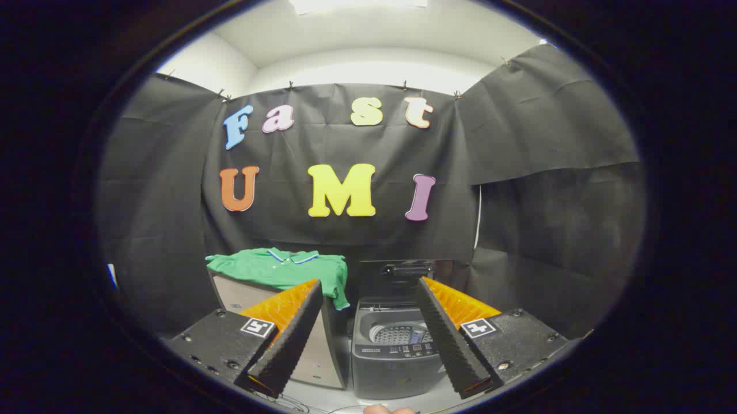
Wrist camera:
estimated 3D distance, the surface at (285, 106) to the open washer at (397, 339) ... 142.4 centimetres
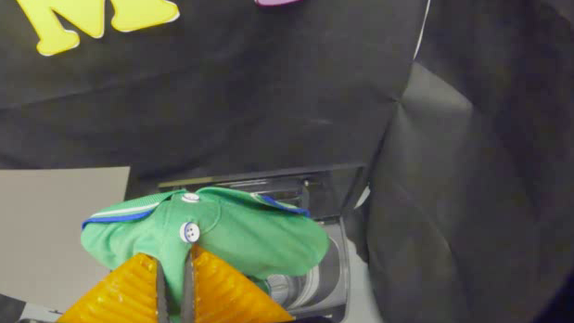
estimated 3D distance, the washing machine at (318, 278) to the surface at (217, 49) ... 65.8 centimetres
